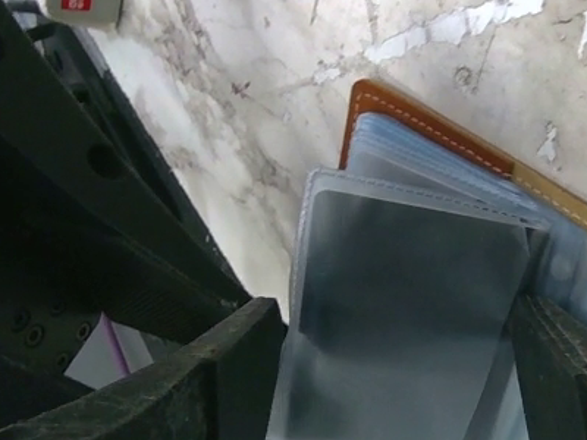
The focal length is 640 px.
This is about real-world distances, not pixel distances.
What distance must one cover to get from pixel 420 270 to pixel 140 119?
0.783ft

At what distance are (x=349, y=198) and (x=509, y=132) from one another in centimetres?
4.2

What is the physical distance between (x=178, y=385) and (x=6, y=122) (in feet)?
0.25

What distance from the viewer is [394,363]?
15.4 cm

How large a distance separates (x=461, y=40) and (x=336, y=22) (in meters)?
0.05

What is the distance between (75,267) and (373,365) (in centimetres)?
8.4

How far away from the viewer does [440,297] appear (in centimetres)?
14.4

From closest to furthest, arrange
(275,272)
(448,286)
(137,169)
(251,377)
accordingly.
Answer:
(251,377), (448,286), (275,272), (137,169)

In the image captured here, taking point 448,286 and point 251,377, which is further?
point 448,286

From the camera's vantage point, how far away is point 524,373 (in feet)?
0.42

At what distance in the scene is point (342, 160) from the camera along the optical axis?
0.20 m

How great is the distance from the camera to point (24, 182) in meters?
0.16

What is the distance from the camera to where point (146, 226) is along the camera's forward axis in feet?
0.52

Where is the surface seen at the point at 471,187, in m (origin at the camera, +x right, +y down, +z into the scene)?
(0.042, -0.008, 0.146)

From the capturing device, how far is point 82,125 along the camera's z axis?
0.509ft

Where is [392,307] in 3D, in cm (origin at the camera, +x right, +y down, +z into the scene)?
(2.4, 2.1, 14.8)

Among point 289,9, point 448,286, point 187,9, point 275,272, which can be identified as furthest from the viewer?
point 187,9

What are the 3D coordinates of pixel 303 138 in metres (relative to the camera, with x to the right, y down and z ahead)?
(0.004, -0.028, 0.221)

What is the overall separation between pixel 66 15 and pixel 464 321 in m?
0.27

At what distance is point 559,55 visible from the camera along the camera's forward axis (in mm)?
129

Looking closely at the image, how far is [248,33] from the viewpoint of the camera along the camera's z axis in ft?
0.78

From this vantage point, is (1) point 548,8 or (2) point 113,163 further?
(2) point 113,163

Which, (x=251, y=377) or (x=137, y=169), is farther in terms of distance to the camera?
(x=137, y=169)
